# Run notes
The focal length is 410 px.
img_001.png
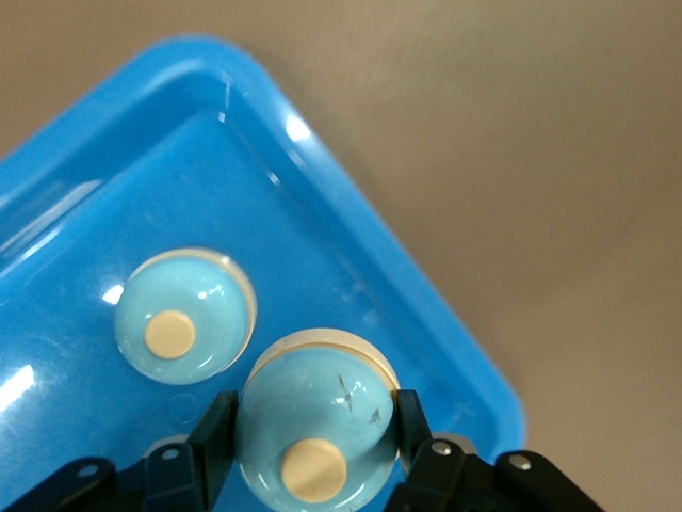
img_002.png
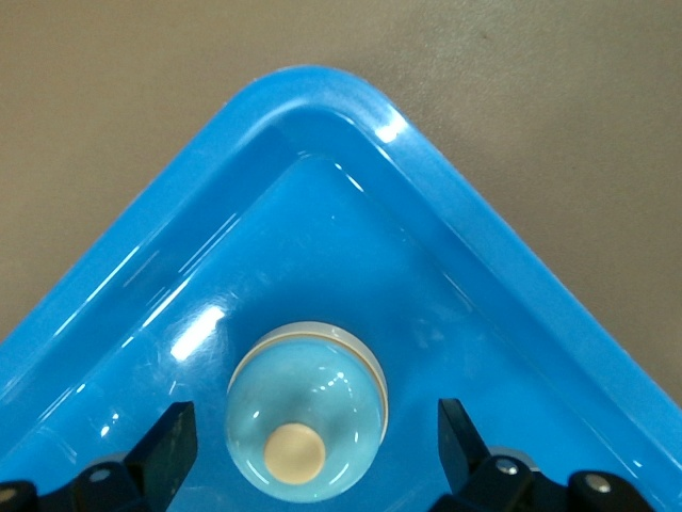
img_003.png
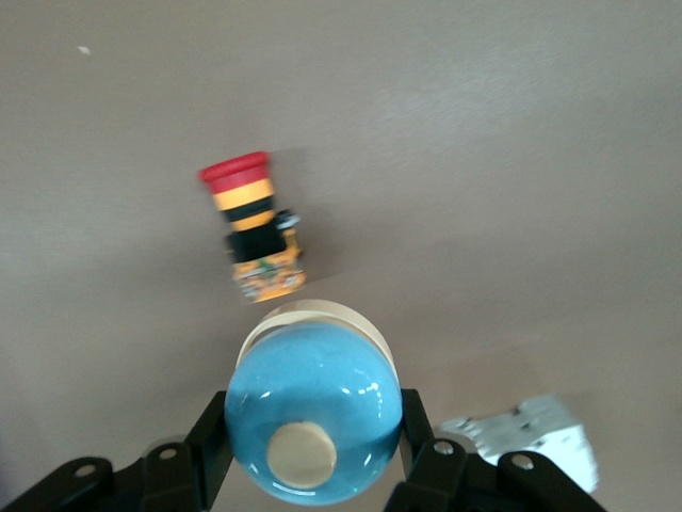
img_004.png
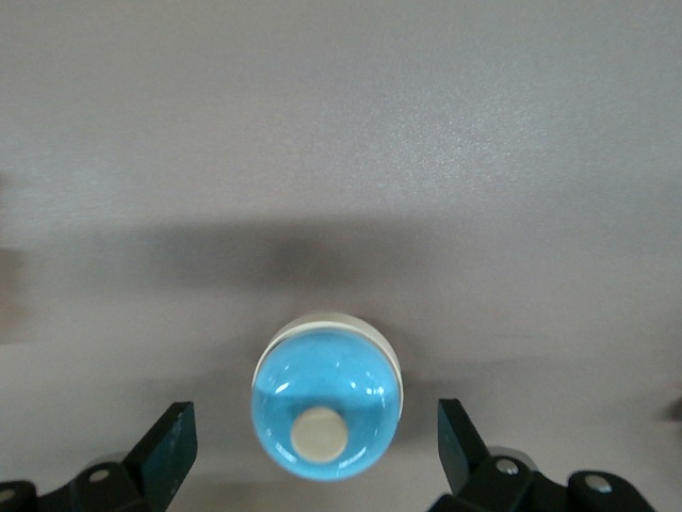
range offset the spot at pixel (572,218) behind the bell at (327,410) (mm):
27
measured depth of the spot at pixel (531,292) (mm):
171
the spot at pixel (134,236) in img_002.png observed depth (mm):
137
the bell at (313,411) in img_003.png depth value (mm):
116
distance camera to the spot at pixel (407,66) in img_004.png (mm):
160
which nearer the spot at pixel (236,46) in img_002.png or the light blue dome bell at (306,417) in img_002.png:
light blue dome bell at (306,417) in img_002.png
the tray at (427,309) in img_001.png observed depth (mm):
196
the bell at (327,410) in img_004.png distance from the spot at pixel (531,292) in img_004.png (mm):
97
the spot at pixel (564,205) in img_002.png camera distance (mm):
163
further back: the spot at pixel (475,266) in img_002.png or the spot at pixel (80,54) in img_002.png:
spot at pixel (80,54) in img_002.png
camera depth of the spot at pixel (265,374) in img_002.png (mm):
141
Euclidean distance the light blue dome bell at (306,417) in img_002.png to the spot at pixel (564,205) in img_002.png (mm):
127
